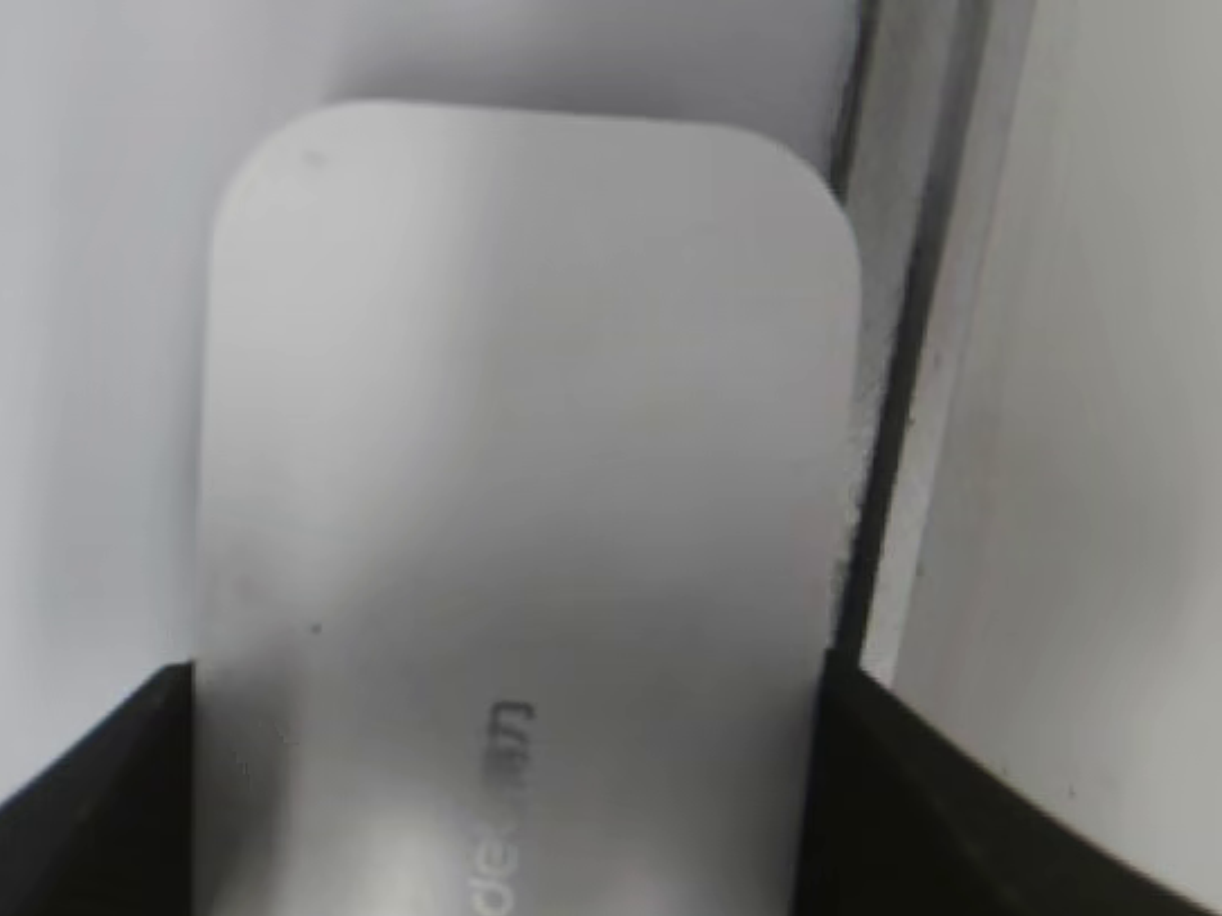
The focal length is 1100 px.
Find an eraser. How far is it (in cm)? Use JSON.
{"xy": [525, 451], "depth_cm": 10.3}
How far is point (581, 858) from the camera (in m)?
0.11
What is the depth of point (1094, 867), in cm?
7.9
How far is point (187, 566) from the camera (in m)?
0.15
